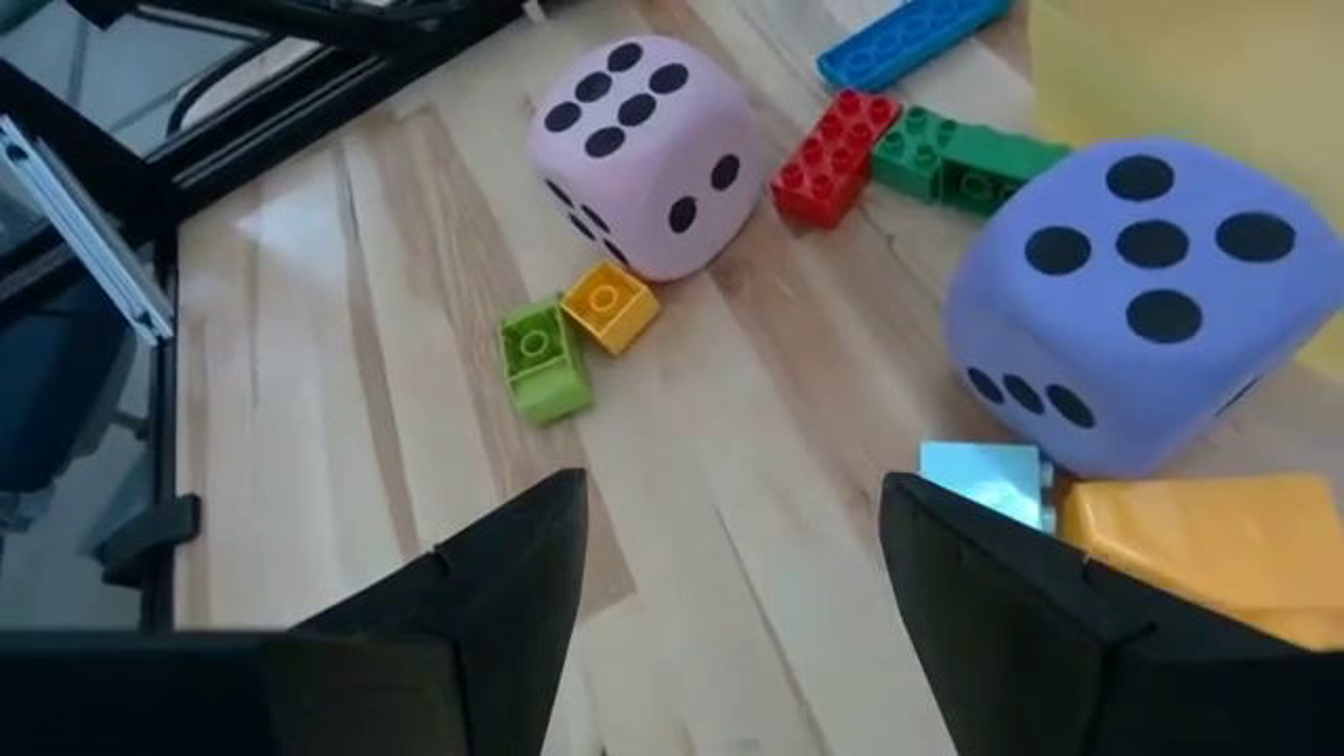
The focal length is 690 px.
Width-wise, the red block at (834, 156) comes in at 1.4in.
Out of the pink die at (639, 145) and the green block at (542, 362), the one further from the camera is the green block.
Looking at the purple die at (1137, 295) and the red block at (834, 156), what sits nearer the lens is the purple die.
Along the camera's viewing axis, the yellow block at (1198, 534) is 7.7in out.
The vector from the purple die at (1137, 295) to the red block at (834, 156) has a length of 6.2in.
